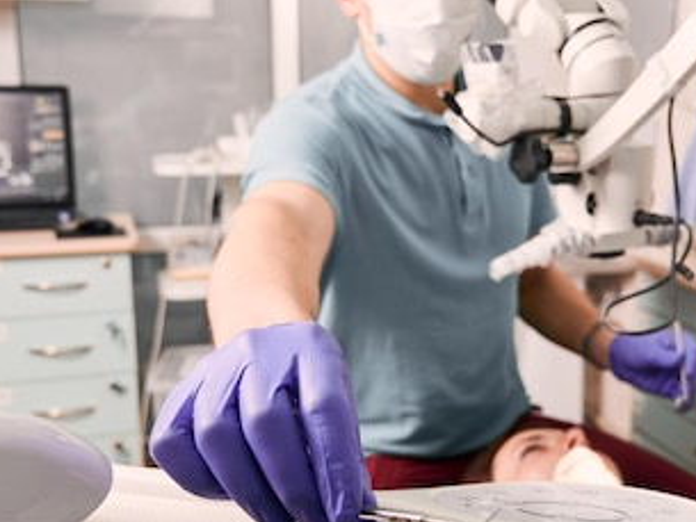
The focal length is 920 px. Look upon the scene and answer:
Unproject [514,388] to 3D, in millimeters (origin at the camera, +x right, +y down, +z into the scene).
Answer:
(284, 218, 1544)

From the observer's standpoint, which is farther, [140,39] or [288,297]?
[140,39]

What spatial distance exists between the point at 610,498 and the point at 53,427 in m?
0.42

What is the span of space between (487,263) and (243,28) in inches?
82.6

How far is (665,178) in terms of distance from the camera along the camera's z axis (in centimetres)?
267

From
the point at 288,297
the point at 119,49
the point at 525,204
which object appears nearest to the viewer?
the point at 288,297

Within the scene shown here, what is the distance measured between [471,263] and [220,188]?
1.78 m

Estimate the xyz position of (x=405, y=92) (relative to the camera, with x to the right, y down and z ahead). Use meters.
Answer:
(0.10, -0.28, 1.53)

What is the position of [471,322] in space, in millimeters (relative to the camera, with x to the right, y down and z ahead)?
(200, 100, 1475)

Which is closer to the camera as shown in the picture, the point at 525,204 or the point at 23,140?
the point at 525,204

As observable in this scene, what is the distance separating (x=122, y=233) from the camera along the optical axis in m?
2.86

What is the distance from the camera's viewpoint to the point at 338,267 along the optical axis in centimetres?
139

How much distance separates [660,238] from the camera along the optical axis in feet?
3.22

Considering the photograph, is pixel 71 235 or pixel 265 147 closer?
pixel 265 147

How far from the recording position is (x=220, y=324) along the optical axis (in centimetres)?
93

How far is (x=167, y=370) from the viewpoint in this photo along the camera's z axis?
2.92 metres

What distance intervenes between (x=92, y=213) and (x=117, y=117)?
0.35 m

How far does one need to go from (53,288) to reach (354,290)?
60.7 inches

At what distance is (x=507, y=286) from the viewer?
156cm

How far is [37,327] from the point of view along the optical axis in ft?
8.87

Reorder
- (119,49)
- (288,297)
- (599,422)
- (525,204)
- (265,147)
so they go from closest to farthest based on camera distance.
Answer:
(288,297) → (265,147) → (525,204) → (599,422) → (119,49)

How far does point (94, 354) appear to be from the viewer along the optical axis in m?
2.76

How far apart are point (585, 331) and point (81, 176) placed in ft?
7.20
